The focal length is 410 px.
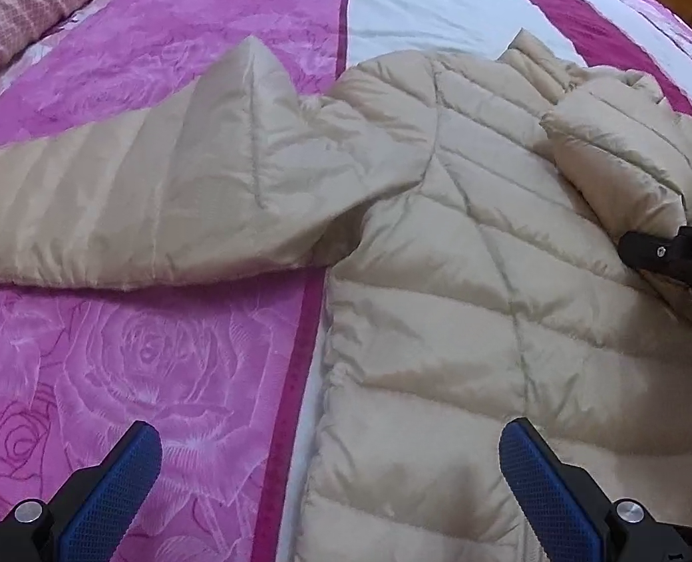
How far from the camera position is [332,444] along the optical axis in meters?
0.130

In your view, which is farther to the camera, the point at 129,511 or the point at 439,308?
the point at 439,308

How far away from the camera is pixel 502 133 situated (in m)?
0.248

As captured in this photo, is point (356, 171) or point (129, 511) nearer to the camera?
point (129, 511)

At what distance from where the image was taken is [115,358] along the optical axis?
0.162 m

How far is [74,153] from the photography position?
22.6 centimetres

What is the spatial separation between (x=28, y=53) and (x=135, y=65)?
29.4 centimetres

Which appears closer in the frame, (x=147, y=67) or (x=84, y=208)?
(x=84, y=208)

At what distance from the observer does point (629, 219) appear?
18.6cm

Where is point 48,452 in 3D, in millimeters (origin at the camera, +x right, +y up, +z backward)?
(-128, -72, -132)

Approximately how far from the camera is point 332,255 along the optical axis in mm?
183

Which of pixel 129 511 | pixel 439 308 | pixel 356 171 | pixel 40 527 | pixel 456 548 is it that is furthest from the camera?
pixel 356 171

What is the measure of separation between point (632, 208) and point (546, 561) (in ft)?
0.590

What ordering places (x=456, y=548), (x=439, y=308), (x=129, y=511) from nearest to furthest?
(x=129, y=511), (x=456, y=548), (x=439, y=308)

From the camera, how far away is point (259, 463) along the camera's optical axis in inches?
5.35

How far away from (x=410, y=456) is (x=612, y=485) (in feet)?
0.285

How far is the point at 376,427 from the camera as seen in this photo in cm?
13.5

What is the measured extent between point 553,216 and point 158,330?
0.690ft

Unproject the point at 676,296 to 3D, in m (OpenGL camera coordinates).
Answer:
(0.177, -0.004, -0.167)

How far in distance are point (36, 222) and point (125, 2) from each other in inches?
21.28

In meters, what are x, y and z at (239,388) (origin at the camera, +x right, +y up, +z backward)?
(-0.042, -0.042, -0.155)

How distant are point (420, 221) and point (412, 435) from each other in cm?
9.6

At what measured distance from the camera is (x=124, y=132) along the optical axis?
0.767ft
